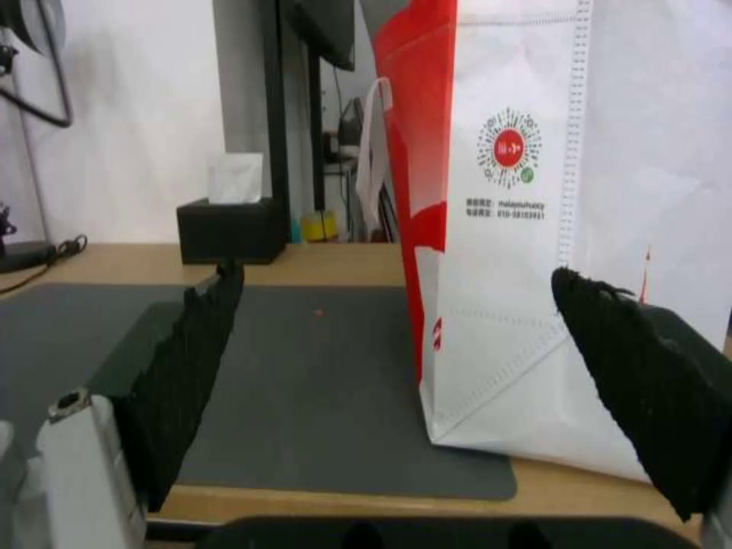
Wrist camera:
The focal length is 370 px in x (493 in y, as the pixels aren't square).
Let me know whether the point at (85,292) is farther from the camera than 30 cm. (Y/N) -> Y.
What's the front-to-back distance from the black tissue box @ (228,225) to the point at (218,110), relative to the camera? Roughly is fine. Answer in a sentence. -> Relative to the camera, the point at (218,110) is deeper than the black tissue box @ (228,225) by 12 cm.
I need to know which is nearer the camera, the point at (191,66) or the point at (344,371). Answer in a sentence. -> Depth-wise, of the point at (191,66) and the point at (344,371), the nearer is the point at (344,371).
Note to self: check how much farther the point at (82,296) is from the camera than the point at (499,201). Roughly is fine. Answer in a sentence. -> The difference in camera distance, the point at (82,296) minus the point at (499,201), is 37 cm.
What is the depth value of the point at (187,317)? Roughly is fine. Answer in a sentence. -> The depth of the point at (187,317) is 9 cm.
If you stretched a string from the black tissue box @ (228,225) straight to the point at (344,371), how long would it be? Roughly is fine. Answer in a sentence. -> The Euclidean distance from the black tissue box @ (228,225) to the point at (344,371) measures 46 cm.
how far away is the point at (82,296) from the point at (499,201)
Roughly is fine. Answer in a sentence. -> Taking depth into account, the point at (499,201) and the point at (82,296) are 72 cm apart.
